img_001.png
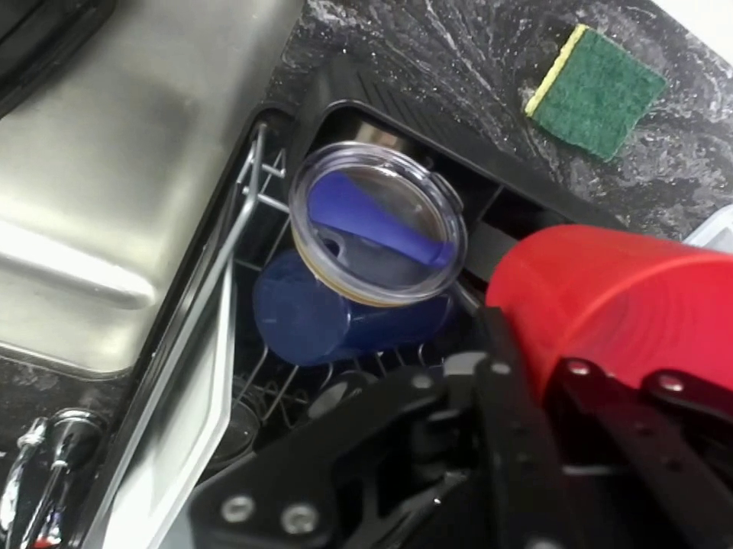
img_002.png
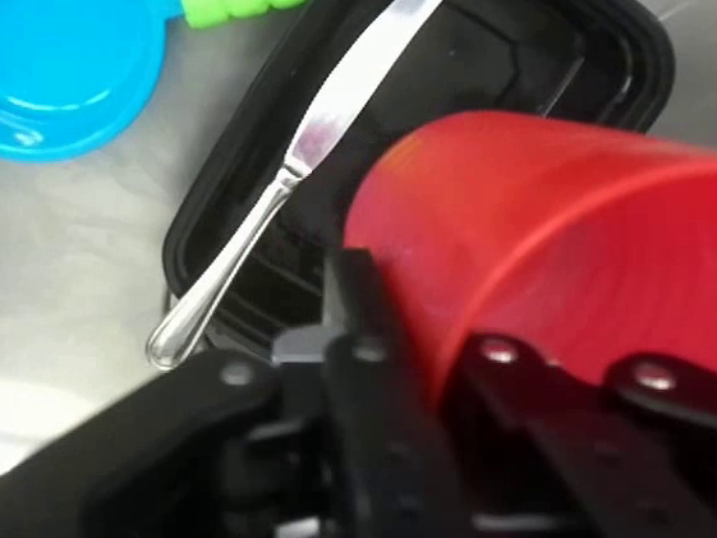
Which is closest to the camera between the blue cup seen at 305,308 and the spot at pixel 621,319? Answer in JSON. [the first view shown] {"result": "spot at pixel 621,319"}
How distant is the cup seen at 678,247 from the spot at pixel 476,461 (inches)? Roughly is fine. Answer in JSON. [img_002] {"result_in": 3}
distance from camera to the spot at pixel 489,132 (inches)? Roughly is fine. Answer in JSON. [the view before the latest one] {"result_in": 17}
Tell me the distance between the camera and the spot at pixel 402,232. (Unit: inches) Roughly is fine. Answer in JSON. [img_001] {"result_in": 10}
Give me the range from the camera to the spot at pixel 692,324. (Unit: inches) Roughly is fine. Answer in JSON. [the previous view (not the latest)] {"result_in": 7}
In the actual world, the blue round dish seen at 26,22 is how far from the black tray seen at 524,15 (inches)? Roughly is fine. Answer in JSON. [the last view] {"result_in": 9}
